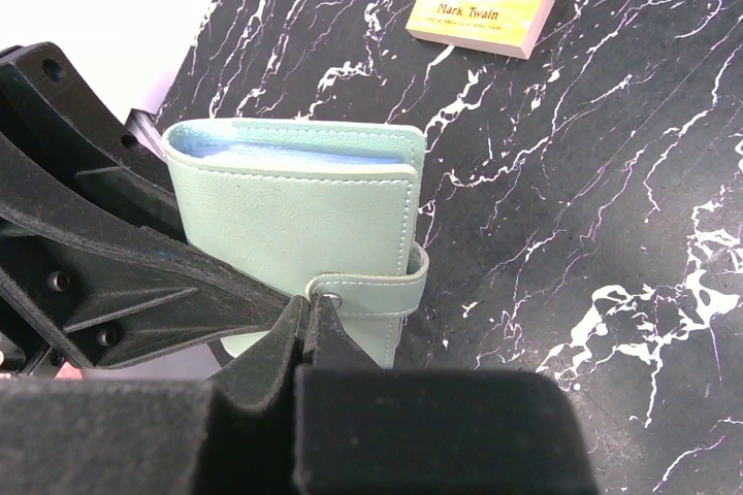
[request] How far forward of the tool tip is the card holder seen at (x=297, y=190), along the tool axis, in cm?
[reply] about 1.1 centimeters
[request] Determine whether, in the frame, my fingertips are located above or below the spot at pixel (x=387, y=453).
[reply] above
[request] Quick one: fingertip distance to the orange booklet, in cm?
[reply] about 29.1 centimeters
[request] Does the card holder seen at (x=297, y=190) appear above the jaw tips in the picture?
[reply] yes
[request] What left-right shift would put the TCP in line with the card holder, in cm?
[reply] 0.2 centimeters to the left
